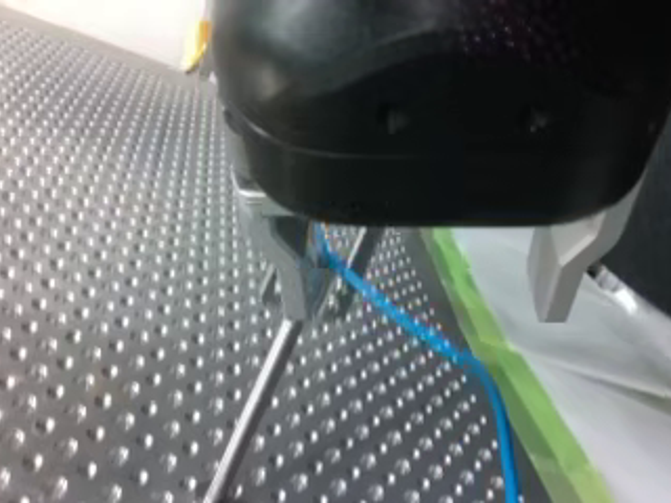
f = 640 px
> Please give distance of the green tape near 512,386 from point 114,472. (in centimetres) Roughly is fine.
Roughly 28 centimetres in a straight line.
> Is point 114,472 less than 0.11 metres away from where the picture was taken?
no
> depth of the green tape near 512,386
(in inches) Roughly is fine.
Around 18 inches.
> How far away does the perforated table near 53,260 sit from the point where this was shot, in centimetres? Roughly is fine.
That's 37 centimetres.
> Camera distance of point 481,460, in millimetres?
358 millimetres from the camera.
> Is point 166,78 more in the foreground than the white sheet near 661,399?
no
